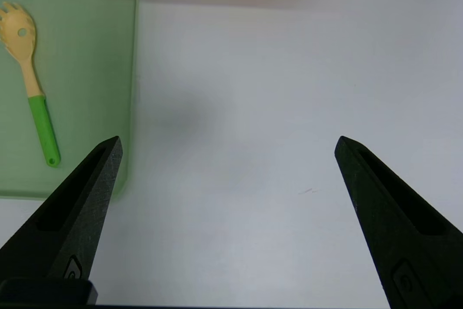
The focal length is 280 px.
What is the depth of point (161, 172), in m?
0.313
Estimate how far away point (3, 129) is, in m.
0.307
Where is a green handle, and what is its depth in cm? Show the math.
Position in the image: (36, 101)
Edge pixels: (35, 96), (53, 166)
Apparent span = √((53 − 35)² + (166 − 96)²) = 72 px
Physical span ≈ 7.7 cm
Distance from the camera = focal length × physical span ÷ apparent span = 280 × 7.7 ÷ 72 = 29.9 cm
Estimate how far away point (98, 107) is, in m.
0.311
